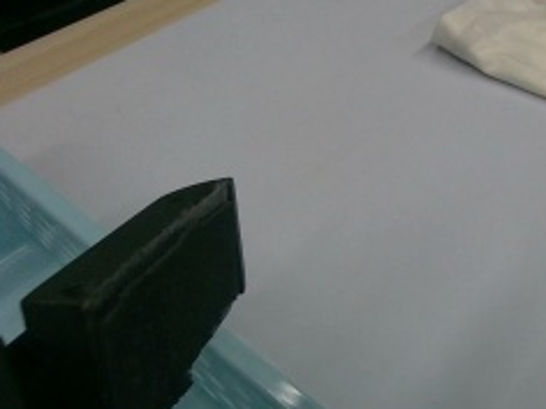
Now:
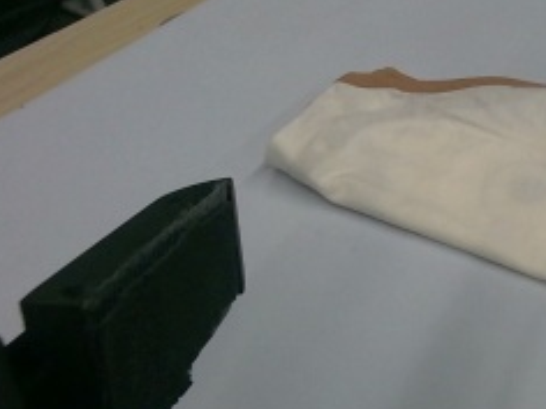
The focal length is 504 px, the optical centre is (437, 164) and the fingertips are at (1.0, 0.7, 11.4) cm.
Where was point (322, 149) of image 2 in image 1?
[480, 31]
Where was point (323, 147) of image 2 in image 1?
[480, 30]
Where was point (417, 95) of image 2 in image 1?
out of view
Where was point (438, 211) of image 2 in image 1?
out of view
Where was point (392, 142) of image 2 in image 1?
[535, 35]
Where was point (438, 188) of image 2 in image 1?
out of view
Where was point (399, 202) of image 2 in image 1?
[543, 76]
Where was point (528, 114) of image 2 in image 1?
out of view
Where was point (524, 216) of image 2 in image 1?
out of view
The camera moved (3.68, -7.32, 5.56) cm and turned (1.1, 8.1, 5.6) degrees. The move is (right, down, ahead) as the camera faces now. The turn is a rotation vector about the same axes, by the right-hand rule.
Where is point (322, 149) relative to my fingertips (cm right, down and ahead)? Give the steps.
Match in image 1: (480, 31)
Lens distortion: small
Without the rotation = (480, 31) rotated by (-1.1, -8.1, -5.6) degrees = (396, 41)
Shift in y = 41 - 149 = -108 px
Pixels from centre = 41 - 164 = -123 px
Depth = (focal length * move down - pixels from centre * move ahead) / shift = (504 * (-7.32) - (-123) * 5.56) / (-108) = (-3689.28 - (-683.88)) / (-108) = -3005.4 / (-108) = 27.8 cm
Right of the camera = (x - centre x) * depth / focal length = (322 - 437) * 27.8 / 504 = -6.3 cm
Down from the camera = (y - centre y) * depth / focal length = (149 - 164) * 27.8 / 504 = -0.8 cm
Offset = (right, down, depth) - fingertips = (-6.3, -0.8, 27.8) - (1.0, 0.7, 11.4) = (-7.3, -1.5, 16.4) cm
Between the fingers? no
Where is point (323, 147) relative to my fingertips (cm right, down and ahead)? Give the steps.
Match in image 1: (480, 30)
Lens distortion: small
Without the rotation = (480, 30) rotated by (-1.1, -8.1, -5.6) degrees = (396, 40)
Shift in y = 40 - 147 = -107 px
Pixels from centre = 40 - 164 = -124 px
Depth = (focal length * move down - pixels from centre * move ahead) / shift = (504 * (-7.32) - (-124) * 5.56) / (-107) = (-3689.28 - (-689.44)) / (-107) = -2999.84 / (-107) = 28.0 cm
Right of the camera = (x - centre x) * depth / focal length = (323 - 437) * 28.0 / 504 = -6.3 cm
Down from the camera = (y - centre y) * depth / focal length = (147 - 164) * 28.0 / 504 = -0.9 cm
Offset = (right, down, depth) - fingertips = (-6.3, -0.9, 28.0) - (1.0, 0.7, 11.4) = (-7.3, -1.6, 16.6) cm
Between the fingers? no
